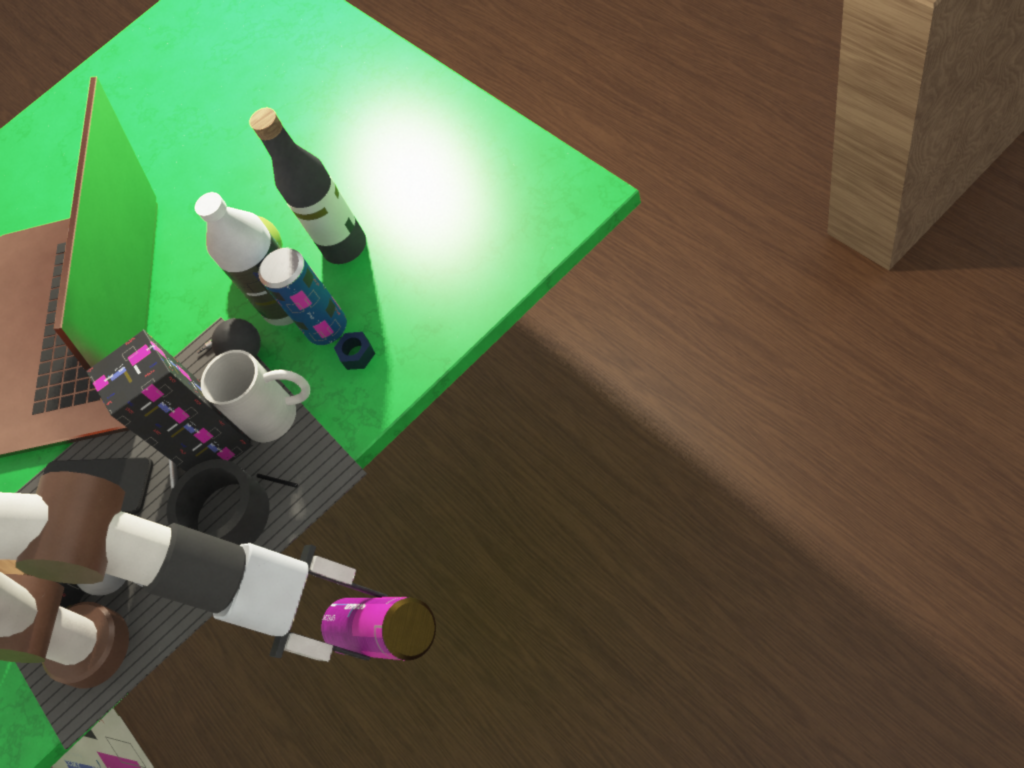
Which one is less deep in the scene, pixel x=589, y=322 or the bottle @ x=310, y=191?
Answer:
The bottle @ x=310, y=191.
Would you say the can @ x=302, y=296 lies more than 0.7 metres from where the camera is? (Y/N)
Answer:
Y.
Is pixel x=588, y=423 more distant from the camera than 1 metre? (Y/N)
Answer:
Y.
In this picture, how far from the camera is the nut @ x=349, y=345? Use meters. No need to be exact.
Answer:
1.2 metres.
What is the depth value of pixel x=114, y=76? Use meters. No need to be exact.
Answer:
1.5 metres.
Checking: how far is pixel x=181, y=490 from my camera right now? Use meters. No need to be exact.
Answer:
1.1 metres.
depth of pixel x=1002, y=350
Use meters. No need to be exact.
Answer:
1.9 metres.
